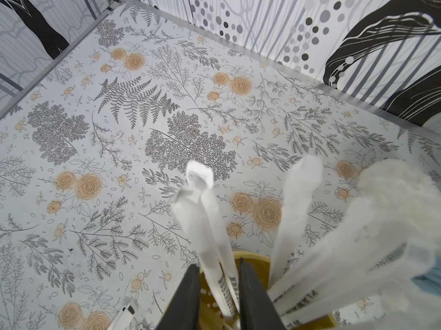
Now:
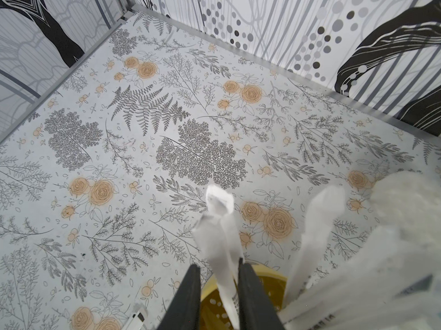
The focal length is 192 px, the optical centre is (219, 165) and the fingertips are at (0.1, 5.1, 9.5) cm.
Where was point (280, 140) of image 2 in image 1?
[270, 131]
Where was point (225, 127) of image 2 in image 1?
[215, 119]
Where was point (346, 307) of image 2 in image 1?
[327, 281]
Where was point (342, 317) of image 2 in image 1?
[324, 292]
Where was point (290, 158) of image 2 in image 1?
[280, 149]
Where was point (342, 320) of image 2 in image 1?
[324, 296]
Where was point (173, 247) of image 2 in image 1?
[163, 239]
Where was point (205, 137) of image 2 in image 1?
[195, 129]
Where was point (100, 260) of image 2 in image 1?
[88, 255]
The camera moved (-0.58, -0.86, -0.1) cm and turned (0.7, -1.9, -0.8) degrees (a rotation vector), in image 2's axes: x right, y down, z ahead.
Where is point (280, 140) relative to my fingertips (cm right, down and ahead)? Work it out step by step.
Same point in image 1: (270, 131)
Lens distortion: small
Without the rotation = (270, 131) rotated by (-0.7, 1.9, 0.8) degrees = (277, 134)
Parallax in y = 134 - 140 = -6 px, too small to triangulate
Estimated depth: about 32.5 cm
Right of the camera: about 10.4 cm
Down from the camera: about -4.0 cm
From the fingertips = (right, down, depth) - fingertips = (10.4, -4.0, 32.5) - (0.1, 5.1, 9.5) = (10.3, -9.1, 23.0) cm
Between the fingers? no
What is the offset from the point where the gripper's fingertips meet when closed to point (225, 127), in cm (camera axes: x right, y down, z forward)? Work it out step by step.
Same point in image 1: (215, 119)
Lens distortion: small
Without the rotation = (215, 119) rotated by (-0.7, 1.9, 0.8) degrees = (222, 121)
Parallax in y = 121 - 127 = -6 px, too small to triangulate
Estimated depth: about 33.7 cm
Right of the camera: about 1.1 cm
Down from the camera: about -6.1 cm
From the fingertips = (right, down, depth) - fingertips = (1.1, -6.1, 33.7) - (0.1, 5.1, 9.5) = (1.0, -11.2, 24.2) cm
Between the fingers? no
